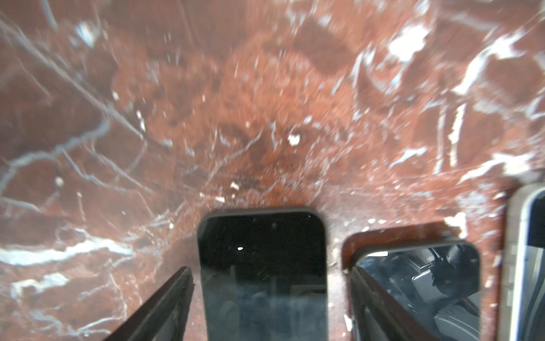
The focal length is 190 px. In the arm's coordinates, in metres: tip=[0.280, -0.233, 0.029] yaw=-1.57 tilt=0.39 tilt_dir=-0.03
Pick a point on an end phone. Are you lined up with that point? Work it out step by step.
End phone: pixel (262, 266)
Where the gripper would land: (269, 263)
Error right in the picture: about -0.004 m
Error up in the picture: about -0.001 m
Picture right, in the arm's axes = (cos(yaw), sin(yaw)) = (cos(-1.57), sin(-1.57)) = (0.001, -1.000)
Picture up, in the arm's axes = (-sin(yaw), cos(yaw)) = (1.000, 0.001)
Move = error right * picture right + error up * picture up = -0.004 * (0.001, -1.000) + (-0.001) * (1.000, 0.001) = (-0.001, 0.004) m
Target = tip + move = (0.280, -0.233) + (-0.001, 0.004) = (0.279, -0.229) m
Distance to move = sqrt((-0.001)^2 + 0.004^2) = 0.004 m
Lined up (within 0.02 m)? 0.004 < 0.02, so yes
